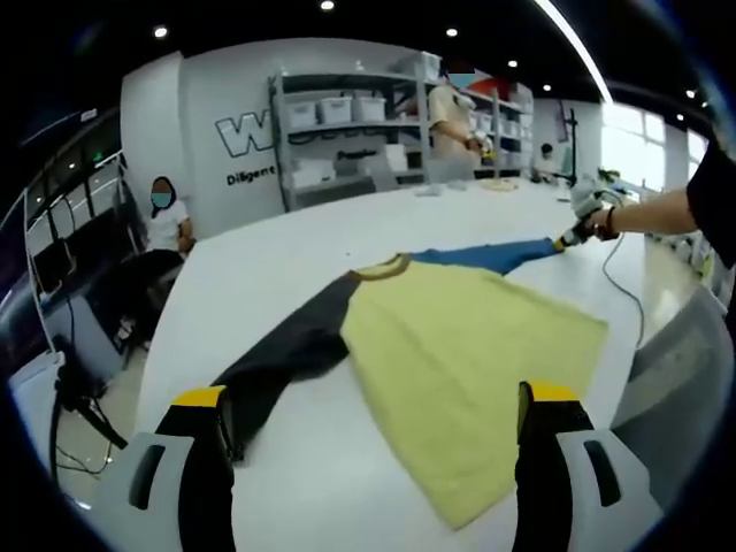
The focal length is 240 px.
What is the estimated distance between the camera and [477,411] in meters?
0.209

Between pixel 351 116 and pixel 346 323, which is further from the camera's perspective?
pixel 351 116

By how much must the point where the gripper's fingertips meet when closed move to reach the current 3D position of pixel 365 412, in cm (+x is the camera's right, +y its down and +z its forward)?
(-0.6, 9.3, 10.4)

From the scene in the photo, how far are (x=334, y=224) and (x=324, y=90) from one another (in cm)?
244.5

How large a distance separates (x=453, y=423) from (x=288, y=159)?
6.882 ft

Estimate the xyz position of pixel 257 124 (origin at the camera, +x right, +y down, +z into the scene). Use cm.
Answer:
(-121.7, -157.8, 199.6)

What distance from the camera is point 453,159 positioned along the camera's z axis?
1.466m

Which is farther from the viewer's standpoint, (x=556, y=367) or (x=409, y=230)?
(x=409, y=230)

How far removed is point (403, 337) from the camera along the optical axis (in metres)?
0.312

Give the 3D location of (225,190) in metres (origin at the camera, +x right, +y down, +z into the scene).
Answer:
(-1.533, -0.886, 2.105)

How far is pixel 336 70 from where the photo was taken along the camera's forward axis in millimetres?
1637

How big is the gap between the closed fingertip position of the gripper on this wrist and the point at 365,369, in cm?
15.7

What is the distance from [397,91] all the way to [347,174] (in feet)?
4.600

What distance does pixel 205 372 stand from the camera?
27.4cm

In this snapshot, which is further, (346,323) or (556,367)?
(346,323)

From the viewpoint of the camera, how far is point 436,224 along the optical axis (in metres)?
0.709

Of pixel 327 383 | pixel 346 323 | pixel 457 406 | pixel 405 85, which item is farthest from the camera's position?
pixel 405 85

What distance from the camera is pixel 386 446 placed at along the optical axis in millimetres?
191

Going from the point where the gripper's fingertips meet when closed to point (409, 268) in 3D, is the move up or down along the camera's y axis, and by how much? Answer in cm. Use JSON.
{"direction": "up", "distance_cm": 6.4}

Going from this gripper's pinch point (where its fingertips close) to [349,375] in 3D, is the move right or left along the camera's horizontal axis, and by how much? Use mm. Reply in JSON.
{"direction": "left", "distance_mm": 26}

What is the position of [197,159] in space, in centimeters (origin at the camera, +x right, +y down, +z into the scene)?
(-178.5, -117.8, 179.5)

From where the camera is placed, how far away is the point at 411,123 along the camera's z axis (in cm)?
219.1

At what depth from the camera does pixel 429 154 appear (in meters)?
2.424

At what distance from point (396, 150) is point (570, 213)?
2.000 metres

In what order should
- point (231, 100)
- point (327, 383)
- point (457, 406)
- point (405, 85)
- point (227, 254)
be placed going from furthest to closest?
point (405, 85) > point (231, 100) > point (227, 254) > point (327, 383) > point (457, 406)

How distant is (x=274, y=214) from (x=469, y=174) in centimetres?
200.9

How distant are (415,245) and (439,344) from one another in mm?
330
